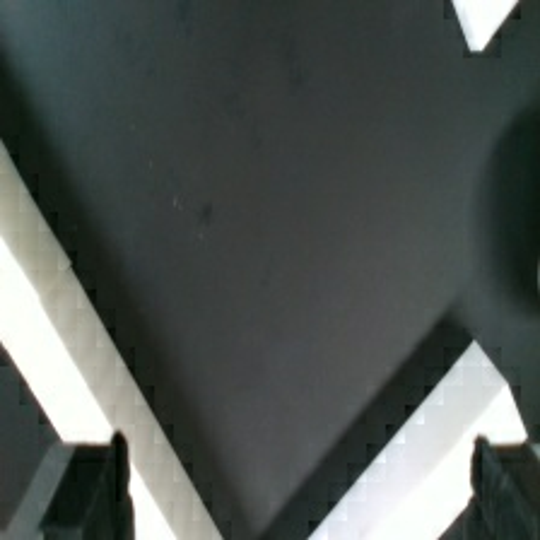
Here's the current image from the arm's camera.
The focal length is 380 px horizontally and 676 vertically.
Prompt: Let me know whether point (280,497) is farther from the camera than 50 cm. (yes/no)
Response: no

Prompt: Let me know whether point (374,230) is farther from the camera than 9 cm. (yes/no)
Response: yes

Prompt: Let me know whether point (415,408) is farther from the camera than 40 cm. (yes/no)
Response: no

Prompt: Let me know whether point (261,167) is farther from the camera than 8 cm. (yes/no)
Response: yes

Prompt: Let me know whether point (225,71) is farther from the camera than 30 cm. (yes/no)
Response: no

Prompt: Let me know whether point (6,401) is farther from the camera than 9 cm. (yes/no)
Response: yes

